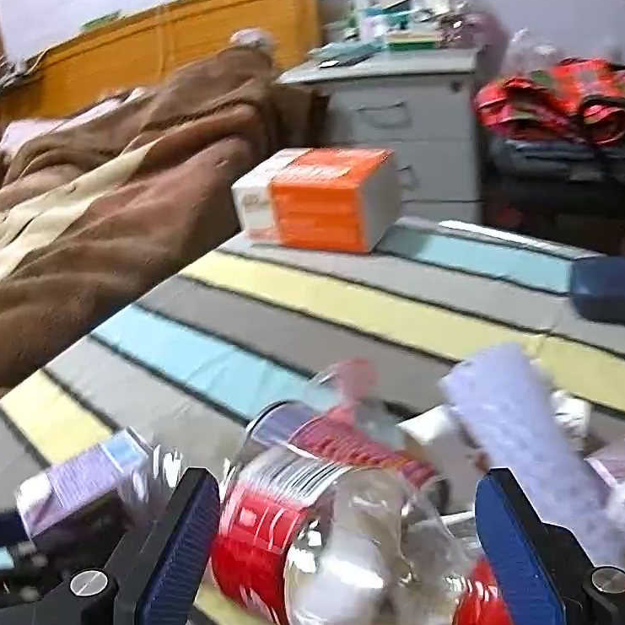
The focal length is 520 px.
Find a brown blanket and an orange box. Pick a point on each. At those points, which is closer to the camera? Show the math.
Brown blanket: at (33, 246), depth ~ 69.5 cm
Orange box: at (337, 201), depth ~ 40.6 cm
Comparison: 40.6 < 69.5
Closer: orange box
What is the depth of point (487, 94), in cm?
73.1
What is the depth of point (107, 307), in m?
0.612
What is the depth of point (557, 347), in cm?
30.8
